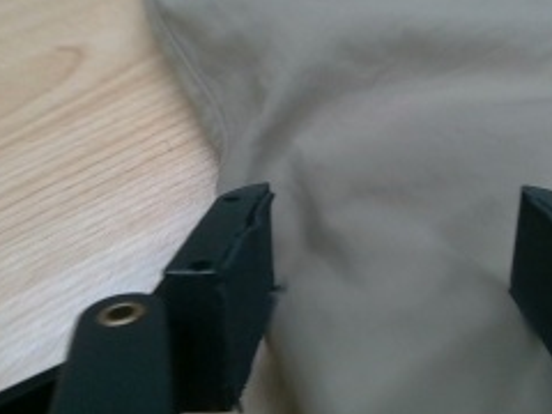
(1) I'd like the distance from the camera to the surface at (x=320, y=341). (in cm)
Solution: Looks like 9.7 cm.
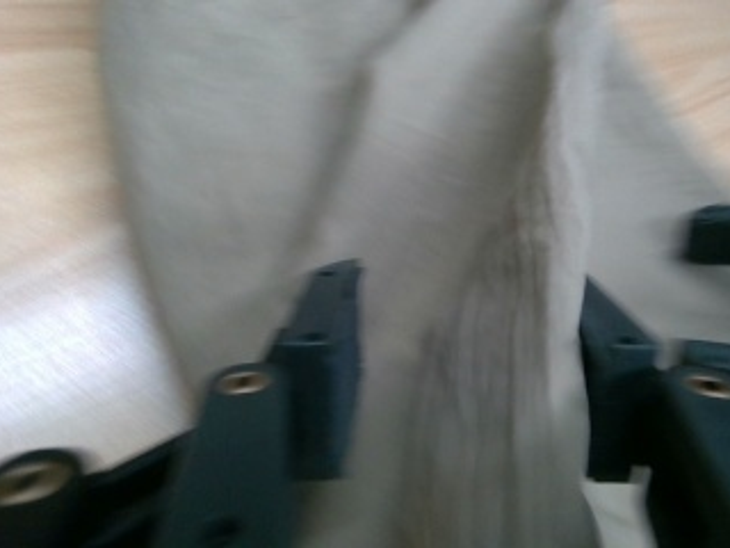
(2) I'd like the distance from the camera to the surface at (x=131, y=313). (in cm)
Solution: Looks like 11.8 cm.
